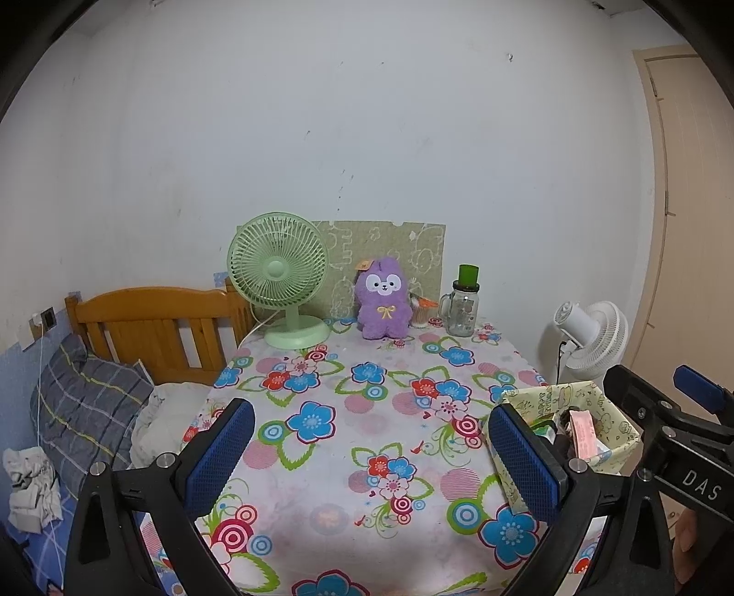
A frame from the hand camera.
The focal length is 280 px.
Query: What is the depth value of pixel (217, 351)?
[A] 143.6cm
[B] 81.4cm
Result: [B] 81.4cm
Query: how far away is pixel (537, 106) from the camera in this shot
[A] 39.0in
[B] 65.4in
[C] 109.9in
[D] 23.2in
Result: [D] 23.2in
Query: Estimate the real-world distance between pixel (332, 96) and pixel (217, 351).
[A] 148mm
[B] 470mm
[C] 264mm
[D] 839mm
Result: [D] 839mm
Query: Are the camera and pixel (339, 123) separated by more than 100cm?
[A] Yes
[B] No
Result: [B] No
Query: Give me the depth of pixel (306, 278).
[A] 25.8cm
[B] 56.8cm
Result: [B] 56.8cm
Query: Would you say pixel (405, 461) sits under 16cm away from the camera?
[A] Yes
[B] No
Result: [B] No
